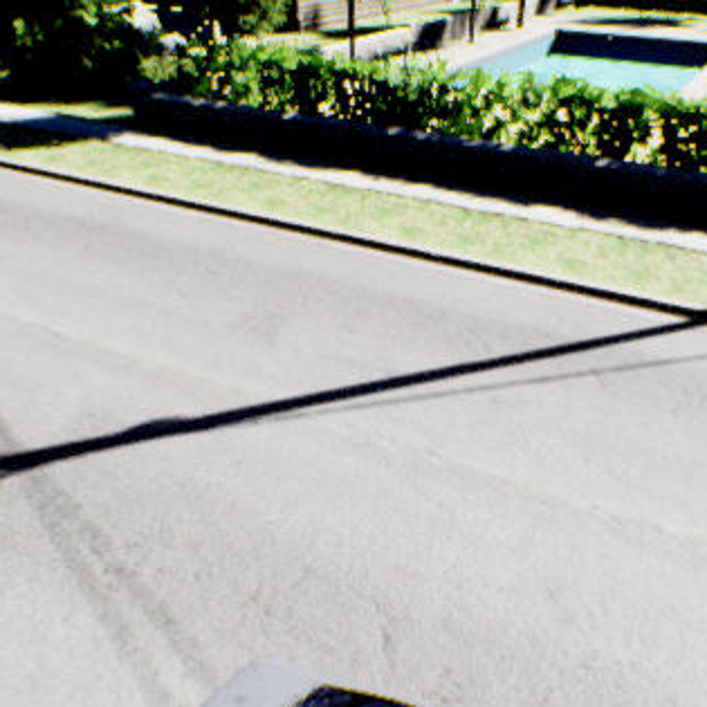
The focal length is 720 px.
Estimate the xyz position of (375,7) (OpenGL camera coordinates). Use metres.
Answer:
(1.24, 15.94, -36.16)

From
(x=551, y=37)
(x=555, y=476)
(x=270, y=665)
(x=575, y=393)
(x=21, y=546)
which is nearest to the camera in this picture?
(x=270, y=665)

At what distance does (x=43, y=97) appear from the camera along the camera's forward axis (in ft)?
68.6

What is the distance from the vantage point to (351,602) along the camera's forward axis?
17.4 feet

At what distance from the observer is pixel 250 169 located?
14829mm

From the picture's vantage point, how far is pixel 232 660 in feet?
16.1

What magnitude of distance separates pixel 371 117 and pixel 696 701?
12.9 metres

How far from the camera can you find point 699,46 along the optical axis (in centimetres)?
3073

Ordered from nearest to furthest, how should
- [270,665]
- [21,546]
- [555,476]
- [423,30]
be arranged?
[270,665]
[21,546]
[555,476]
[423,30]

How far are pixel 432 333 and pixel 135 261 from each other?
481 cm

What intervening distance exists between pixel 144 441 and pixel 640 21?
3769 centimetres

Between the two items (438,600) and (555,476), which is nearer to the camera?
(438,600)

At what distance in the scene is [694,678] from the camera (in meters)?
4.57

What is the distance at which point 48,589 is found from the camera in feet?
18.2

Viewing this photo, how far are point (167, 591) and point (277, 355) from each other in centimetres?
365

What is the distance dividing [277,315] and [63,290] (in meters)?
3.05

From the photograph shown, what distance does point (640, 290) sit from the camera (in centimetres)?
979

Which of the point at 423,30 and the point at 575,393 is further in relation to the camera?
the point at 423,30

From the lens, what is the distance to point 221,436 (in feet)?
23.7

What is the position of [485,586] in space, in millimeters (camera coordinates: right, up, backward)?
(1045, -1845, -5381)

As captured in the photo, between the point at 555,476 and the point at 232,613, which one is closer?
the point at 232,613

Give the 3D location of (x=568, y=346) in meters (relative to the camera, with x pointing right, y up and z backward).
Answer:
(2.66, 0.04, -8.69)

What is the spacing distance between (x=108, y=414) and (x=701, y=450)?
6.03 metres
